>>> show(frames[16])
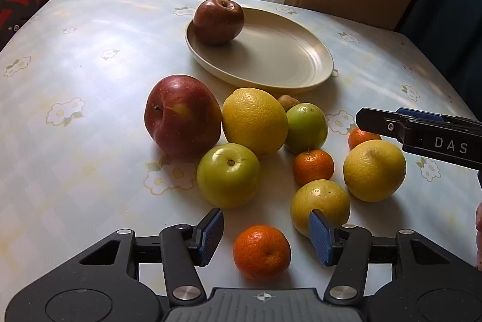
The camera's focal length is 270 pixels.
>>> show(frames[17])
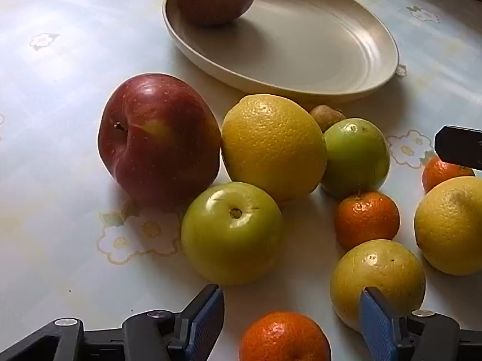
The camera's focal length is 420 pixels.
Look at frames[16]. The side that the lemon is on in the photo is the right.
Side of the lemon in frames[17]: right.
